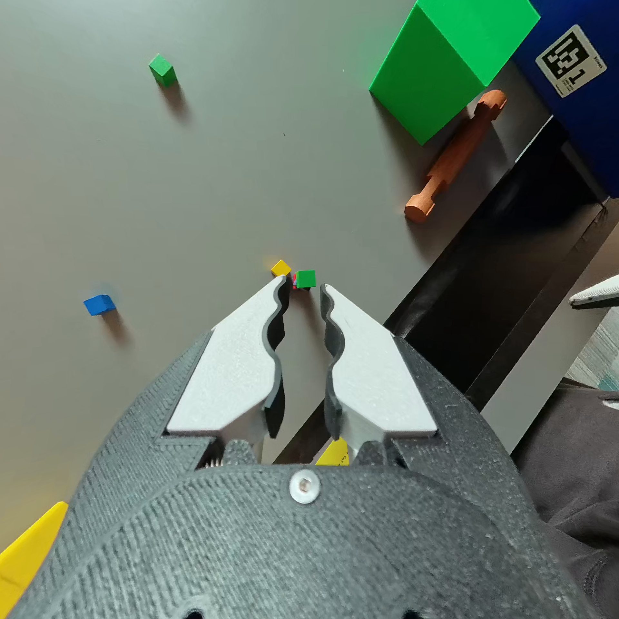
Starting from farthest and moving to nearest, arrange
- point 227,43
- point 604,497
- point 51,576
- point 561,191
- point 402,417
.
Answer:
1. point 561,191
2. point 604,497
3. point 227,43
4. point 402,417
5. point 51,576

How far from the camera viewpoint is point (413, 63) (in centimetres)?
16.7

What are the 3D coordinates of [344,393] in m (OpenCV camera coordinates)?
(0.010, 0.024, 0.073)

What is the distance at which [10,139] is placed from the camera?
0.155 m

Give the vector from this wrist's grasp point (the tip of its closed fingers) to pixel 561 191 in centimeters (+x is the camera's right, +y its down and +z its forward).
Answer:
(23.5, -9.5, 9.0)

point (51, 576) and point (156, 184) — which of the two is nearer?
point (51, 576)

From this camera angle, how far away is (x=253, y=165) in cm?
18.6

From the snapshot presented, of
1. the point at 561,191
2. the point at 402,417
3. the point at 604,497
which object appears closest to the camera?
the point at 402,417

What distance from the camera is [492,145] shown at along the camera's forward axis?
8.88 inches

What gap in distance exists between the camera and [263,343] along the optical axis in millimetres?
90

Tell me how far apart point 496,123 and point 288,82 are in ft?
0.596

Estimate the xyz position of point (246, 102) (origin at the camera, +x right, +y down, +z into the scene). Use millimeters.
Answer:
(-44, -146, 183)

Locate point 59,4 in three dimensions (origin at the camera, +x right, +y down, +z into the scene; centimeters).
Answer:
(-15.2, -18.5, 15.8)

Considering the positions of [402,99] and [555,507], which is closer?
[402,99]

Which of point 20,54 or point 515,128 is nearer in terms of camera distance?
point 20,54

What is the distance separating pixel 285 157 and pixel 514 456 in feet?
1.161

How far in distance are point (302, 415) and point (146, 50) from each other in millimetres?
271

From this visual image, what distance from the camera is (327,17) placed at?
0.629 feet

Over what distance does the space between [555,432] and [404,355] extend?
287mm

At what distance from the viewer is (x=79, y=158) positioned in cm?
16.3

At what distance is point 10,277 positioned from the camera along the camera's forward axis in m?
0.158

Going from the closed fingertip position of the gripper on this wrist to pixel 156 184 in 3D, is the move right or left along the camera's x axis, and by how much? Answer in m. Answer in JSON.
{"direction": "left", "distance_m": 0.102}

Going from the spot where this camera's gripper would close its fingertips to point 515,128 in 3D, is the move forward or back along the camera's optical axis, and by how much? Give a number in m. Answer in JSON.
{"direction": "forward", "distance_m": 0.077}

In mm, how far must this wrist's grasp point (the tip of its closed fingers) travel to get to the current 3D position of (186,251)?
92

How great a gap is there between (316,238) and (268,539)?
180 mm

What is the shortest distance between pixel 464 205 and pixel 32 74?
1.020ft

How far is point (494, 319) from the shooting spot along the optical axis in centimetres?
23.4
